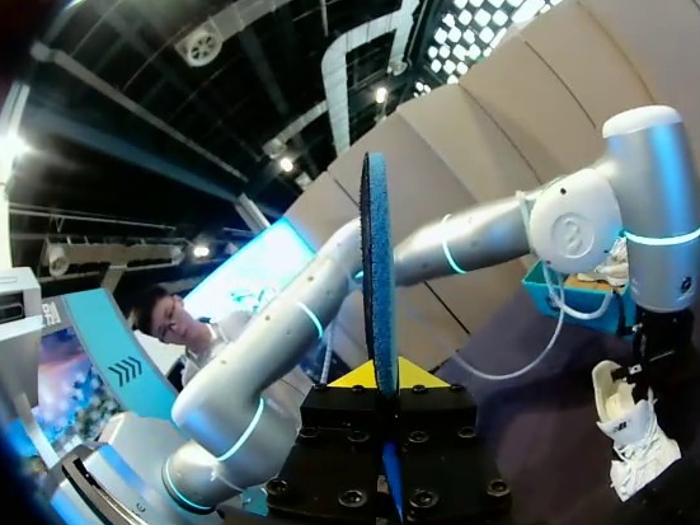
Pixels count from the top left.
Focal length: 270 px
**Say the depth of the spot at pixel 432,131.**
67.0 inches.

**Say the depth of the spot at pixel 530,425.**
16.0 inches.

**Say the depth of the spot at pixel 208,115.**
146.4 inches.

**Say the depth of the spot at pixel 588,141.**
57.6 inches.

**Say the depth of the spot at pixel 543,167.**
70.4 inches.

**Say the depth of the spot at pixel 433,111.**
68.2 inches.

